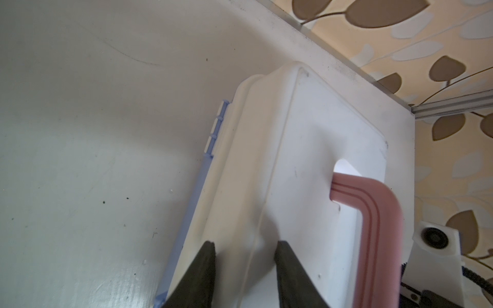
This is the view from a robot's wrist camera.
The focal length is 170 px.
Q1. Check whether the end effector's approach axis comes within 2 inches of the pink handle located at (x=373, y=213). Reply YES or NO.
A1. NO.

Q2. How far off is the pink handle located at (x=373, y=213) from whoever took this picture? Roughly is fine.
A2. Roughly 3 inches.

